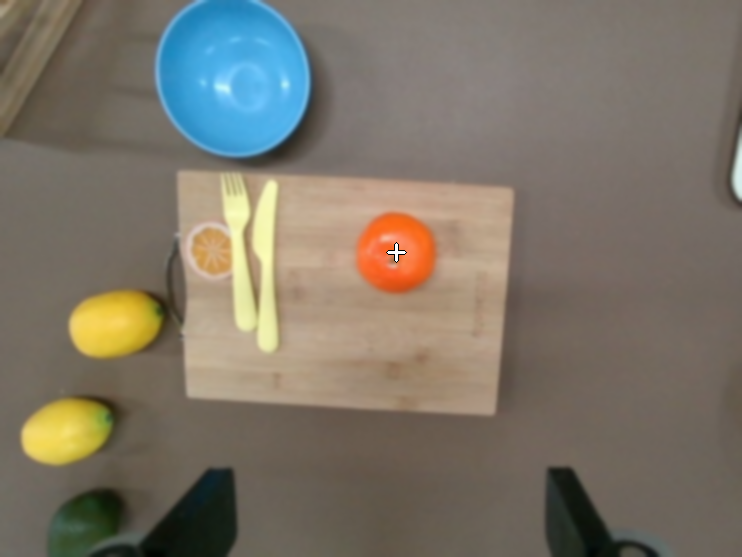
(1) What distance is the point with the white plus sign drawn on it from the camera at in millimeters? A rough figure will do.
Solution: 464 millimeters.
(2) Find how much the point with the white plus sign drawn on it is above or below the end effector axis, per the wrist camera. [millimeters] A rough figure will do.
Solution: Up: 61 millimeters.
